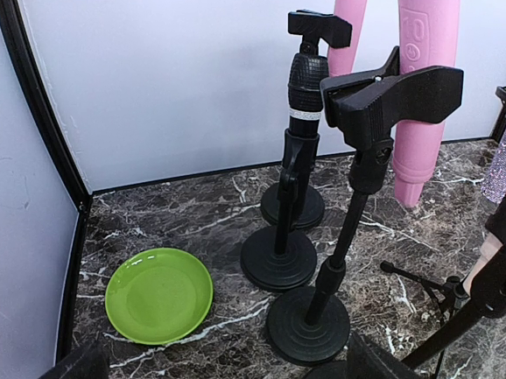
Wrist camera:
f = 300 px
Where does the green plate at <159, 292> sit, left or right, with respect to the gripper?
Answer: Left.
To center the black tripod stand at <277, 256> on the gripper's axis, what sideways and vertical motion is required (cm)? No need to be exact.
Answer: Right: 8cm, then down: 15cm.
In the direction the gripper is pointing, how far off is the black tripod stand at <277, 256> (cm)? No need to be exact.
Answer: ~28cm.
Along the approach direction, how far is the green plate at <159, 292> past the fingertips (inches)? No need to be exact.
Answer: ~10in.
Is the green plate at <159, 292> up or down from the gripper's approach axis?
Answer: Down.
